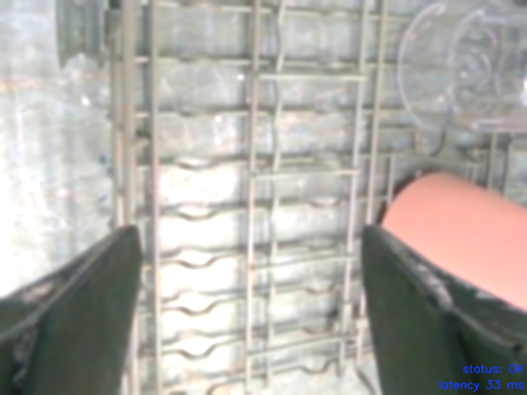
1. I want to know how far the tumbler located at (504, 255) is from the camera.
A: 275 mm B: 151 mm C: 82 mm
A: 275 mm
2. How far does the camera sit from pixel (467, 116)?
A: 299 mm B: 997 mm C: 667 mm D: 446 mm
A: 299 mm
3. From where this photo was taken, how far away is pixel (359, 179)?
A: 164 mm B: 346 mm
B: 346 mm
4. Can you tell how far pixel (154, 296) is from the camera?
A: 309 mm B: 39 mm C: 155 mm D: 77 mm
A: 309 mm
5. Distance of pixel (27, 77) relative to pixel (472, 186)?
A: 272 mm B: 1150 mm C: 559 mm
A: 272 mm
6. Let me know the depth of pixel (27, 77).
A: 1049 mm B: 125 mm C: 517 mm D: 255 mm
D: 255 mm
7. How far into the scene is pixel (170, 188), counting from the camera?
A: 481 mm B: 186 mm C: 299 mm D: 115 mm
C: 299 mm
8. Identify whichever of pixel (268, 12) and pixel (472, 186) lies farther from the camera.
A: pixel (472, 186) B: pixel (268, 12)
A: pixel (472, 186)
